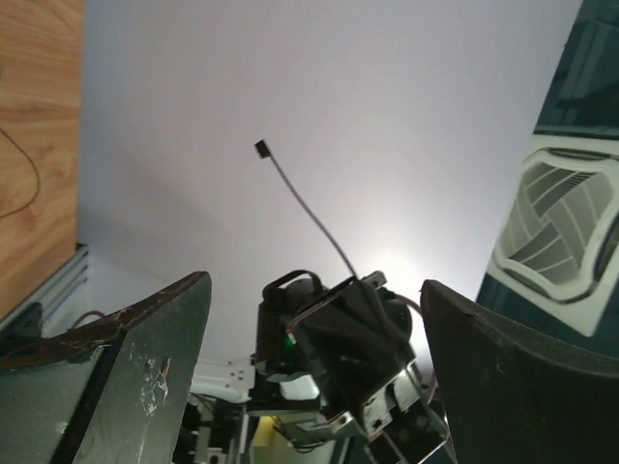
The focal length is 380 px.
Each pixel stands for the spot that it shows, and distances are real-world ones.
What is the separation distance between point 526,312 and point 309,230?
185.5 centimetres

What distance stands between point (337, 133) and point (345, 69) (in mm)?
124

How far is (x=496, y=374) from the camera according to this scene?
0.084m

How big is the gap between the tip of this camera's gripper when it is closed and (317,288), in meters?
0.199

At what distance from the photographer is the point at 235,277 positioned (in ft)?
2.719

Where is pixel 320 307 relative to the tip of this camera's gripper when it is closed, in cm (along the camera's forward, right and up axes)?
(10.1, 0.4, -2.9)

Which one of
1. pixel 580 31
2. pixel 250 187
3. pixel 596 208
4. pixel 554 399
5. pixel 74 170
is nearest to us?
pixel 554 399

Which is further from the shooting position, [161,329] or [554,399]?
[161,329]

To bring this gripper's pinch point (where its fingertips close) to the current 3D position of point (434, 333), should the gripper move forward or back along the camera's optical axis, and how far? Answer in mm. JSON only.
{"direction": "back", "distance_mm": 21}

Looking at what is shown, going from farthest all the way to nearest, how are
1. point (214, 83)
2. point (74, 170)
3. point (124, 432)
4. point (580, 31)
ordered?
1. point (580, 31)
2. point (214, 83)
3. point (74, 170)
4. point (124, 432)

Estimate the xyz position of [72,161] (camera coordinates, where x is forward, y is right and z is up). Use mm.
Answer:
(618, -403, 122)

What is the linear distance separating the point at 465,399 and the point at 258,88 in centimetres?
71.7

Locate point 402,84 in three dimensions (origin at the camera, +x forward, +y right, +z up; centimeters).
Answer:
(76.2, 17.7, 30.6)

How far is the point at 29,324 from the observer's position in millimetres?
541

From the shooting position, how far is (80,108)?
67.3 cm

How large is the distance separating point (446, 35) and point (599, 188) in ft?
4.997

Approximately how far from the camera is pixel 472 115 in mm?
806

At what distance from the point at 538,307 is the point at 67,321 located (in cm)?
218.4

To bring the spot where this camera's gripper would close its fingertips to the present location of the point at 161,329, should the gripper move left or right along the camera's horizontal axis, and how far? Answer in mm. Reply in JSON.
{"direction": "left", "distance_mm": 42}

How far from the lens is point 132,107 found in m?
0.690

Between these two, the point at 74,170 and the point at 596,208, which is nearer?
the point at 74,170

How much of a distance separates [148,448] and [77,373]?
4.2 cm

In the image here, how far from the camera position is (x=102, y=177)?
71.9 centimetres

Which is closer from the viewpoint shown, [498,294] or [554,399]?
[554,399]

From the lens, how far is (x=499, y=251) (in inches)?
93.30

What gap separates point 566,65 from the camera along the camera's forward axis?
7.543 feet

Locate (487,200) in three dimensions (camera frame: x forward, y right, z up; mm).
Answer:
(872, 400, 81)
